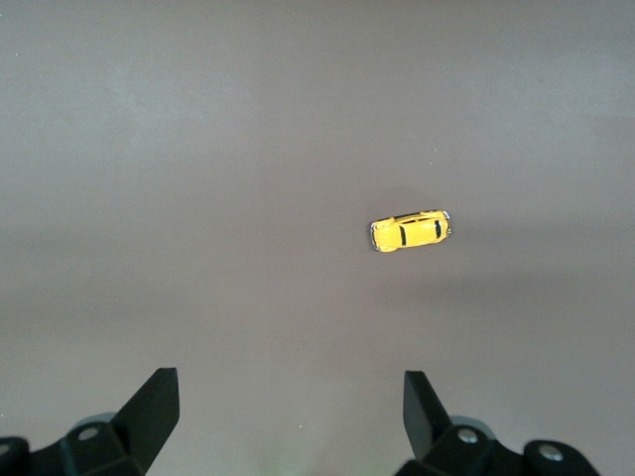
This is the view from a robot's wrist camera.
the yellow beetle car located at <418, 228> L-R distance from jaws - right: 15.0 centimeters
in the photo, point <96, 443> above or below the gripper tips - below
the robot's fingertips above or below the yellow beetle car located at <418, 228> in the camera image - below
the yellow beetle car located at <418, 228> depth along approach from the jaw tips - 37.3 centimeters
